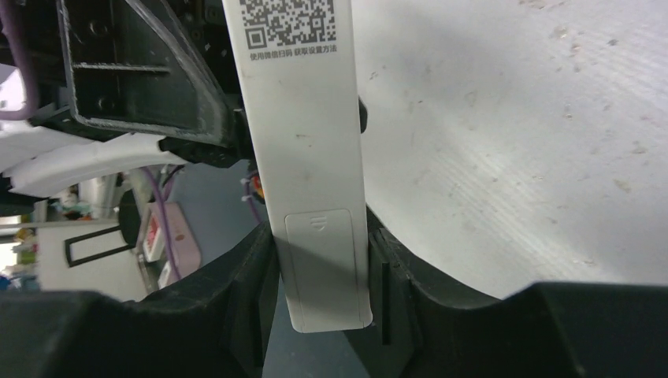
Of the spot at pixel (569, 124) and the spot at pixel (405, 146), which lies nearer to the camera?
Answer: The spot at pixel (569, 124).
So how far away from us is the spot at pixel (294, 227) in this picture in centimetres? A rough figure will do.
Answer: 12 cm.
How far away does the spot at pixel (575, 110) sit from the point where this was shot in centimetres? A rough figure will do.
Answer: 23 cm.
Would you say the spot at pixel (124, 120) or the spot at pixel (451, 210) is farther from the camera?
Answer: The spot at pixel (451, 210).
